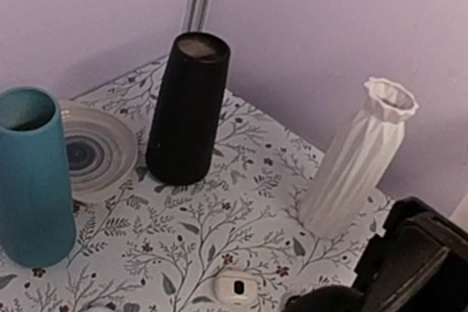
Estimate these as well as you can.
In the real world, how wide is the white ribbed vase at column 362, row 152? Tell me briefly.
Approximately 0.076 meters.

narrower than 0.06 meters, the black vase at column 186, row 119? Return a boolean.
false

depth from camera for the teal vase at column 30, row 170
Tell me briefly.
Close to 0.396 meters.

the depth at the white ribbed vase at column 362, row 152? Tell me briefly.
Somewhere near 0.541 meters.

